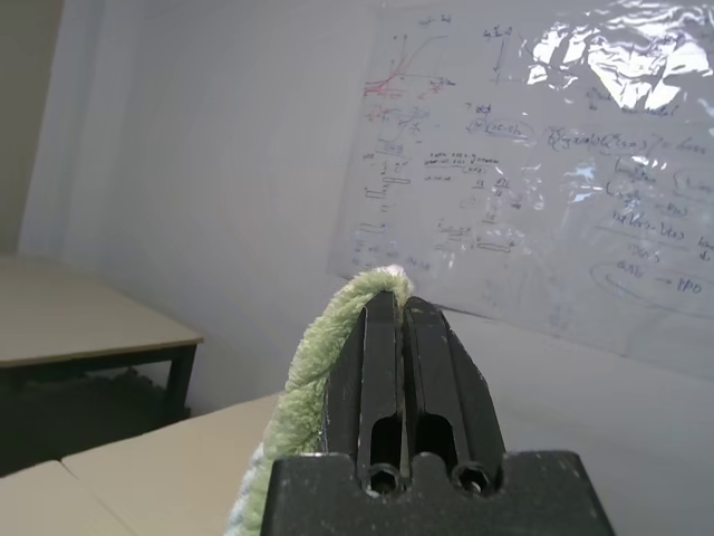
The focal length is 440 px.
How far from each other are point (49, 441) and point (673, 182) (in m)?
1.86

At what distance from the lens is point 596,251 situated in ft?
3.77

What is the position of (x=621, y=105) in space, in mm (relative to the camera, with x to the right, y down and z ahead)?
(708, -429, 1139)

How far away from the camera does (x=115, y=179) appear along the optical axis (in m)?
1.92

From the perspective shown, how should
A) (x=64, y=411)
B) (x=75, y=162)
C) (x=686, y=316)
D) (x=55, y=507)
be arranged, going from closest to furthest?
(x=55, y=507)
(x=686, y=316)
(x=64, y=411)
(x=75, y=162)

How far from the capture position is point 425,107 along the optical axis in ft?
4.38

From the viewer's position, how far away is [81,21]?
73.35 inches

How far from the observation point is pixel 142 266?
6.074 feet

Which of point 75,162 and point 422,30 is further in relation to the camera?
point 75,162

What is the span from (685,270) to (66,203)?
7.603 feet

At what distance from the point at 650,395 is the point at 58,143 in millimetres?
2344

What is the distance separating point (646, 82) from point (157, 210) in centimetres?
171.8

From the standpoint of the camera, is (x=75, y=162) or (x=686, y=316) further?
(x=75, y=162)

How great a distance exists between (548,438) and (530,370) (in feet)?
0.60

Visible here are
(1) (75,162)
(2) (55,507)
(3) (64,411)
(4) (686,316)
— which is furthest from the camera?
(1) (75,162)

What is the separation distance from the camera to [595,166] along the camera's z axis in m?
1.16

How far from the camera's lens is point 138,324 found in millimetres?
1340

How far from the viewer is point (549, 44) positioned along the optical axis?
120.7cm

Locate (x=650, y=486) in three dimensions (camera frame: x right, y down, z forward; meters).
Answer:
(0.732, 0.528, 1.068)

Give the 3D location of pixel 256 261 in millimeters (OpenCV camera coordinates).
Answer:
(-343, -28, 1598)

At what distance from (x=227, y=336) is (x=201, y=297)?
0.624 feet

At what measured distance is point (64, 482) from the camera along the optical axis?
59.5 centimetres

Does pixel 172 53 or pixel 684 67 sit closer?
pixel 684 67
